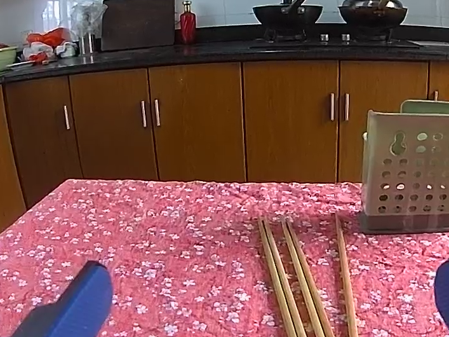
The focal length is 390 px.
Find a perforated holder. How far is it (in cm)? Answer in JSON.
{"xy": [420, 174], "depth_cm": 41.0}
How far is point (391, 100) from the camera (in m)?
1.529
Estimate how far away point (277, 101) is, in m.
1.533
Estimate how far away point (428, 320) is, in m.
0.292
